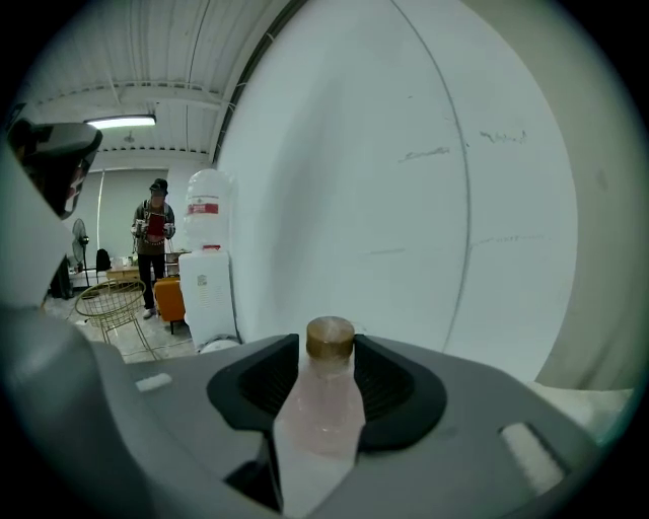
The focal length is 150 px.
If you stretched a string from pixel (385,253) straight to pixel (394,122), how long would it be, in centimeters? roughly 15.0 centimeters
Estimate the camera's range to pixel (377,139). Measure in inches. roughly 5.8 inches
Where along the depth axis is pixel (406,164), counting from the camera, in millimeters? roughly 129 millimeters
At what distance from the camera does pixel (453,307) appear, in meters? roughly 0.108 meters
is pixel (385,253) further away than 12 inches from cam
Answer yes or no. no
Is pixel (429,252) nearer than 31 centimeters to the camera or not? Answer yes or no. yes
